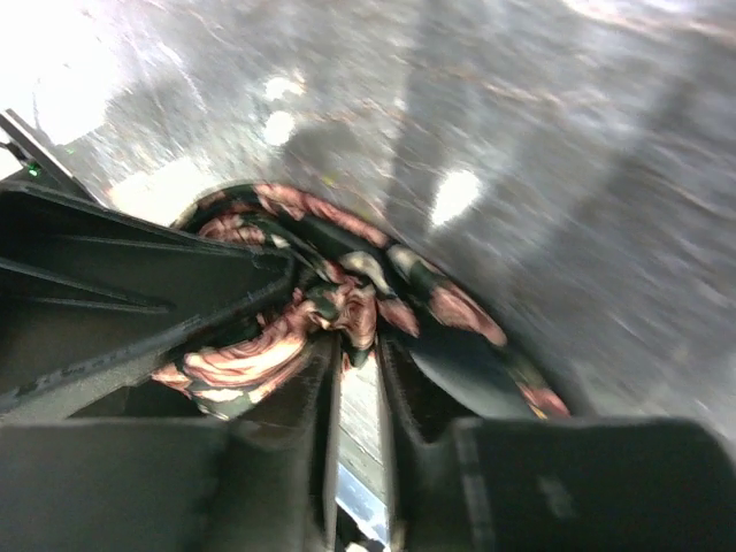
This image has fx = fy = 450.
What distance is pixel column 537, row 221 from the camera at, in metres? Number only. 0.078
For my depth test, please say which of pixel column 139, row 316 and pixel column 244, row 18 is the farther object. pixel column 139, row 316
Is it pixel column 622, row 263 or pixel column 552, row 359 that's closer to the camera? pixel column 622, row 263
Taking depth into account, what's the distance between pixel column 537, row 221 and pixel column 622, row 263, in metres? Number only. 0.015
